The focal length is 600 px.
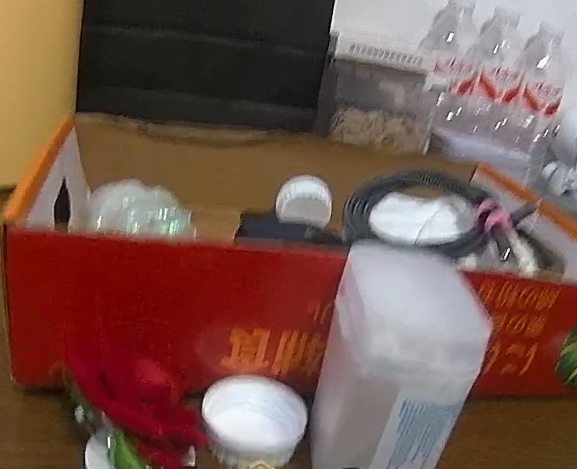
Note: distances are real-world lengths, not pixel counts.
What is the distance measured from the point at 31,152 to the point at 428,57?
1.213 ft

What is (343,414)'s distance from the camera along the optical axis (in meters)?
0.19

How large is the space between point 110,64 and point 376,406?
497mm

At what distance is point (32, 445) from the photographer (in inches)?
8.08

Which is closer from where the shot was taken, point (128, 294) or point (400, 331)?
point (400, 331)

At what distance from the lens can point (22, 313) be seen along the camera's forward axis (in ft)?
0.69

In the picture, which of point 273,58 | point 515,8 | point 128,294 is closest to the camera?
point 128,294

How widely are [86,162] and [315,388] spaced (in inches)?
10.05

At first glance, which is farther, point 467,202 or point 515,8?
point 515,8

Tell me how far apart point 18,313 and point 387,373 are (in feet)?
0.45

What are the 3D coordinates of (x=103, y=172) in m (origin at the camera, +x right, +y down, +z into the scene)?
(-0.133, -0.048, 0.421)

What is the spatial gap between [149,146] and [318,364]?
0.787 ft

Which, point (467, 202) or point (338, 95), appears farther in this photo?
point (338, 95)

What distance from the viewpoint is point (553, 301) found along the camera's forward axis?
0.27 m

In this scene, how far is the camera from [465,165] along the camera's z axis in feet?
1.59

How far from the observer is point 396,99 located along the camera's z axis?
59.8cm

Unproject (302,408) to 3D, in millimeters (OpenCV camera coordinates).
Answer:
(6, 69, 233)

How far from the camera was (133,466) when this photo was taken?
0.18 metres

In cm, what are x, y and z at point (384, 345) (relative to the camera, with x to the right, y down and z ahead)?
(2.9, 3.3, 17.4)

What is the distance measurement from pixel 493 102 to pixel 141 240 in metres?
0.59

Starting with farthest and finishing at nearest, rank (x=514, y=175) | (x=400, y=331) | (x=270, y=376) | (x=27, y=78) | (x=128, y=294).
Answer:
(x=514, y=175)
(x=27, y=78)
(x=270, y=376)
(x=128, y=294)
(x=400, y=331)

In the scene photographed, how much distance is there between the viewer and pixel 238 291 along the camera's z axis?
0.22 metres

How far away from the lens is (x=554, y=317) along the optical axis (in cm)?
27.0
